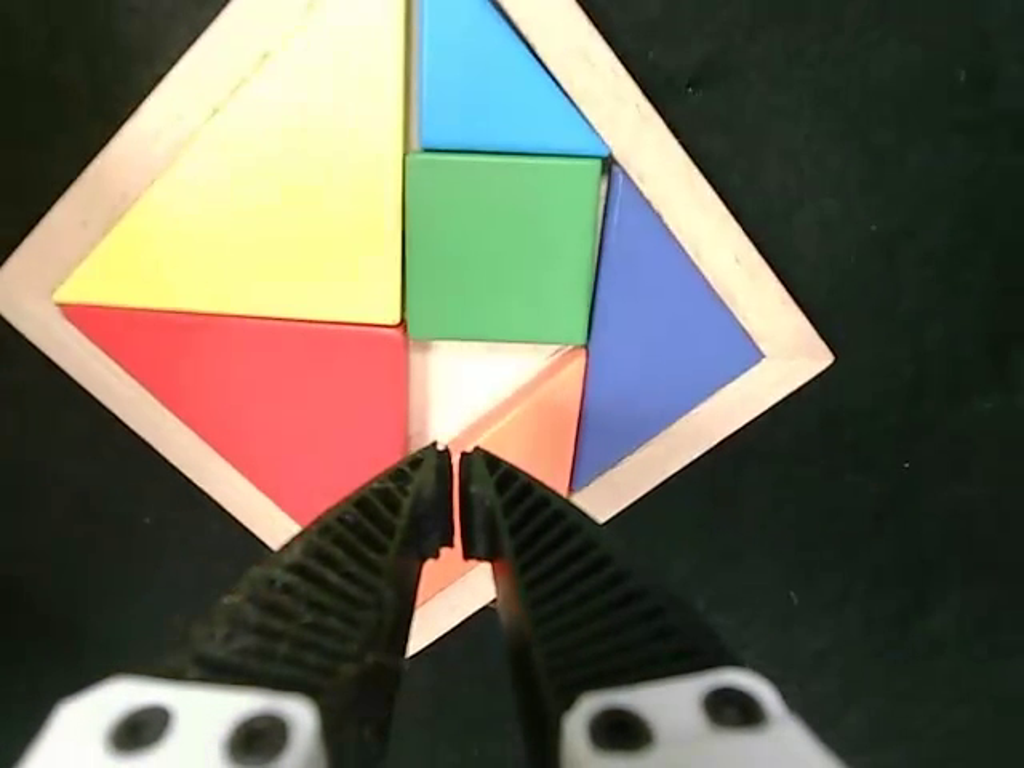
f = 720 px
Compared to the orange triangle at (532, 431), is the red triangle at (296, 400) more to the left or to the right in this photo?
left
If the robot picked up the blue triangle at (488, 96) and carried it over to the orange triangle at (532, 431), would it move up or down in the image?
down
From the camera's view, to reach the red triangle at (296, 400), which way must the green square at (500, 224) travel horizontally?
left
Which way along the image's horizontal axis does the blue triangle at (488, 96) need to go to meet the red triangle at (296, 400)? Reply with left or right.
left
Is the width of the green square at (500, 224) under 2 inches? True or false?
True
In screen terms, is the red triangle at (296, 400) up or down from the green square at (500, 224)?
down
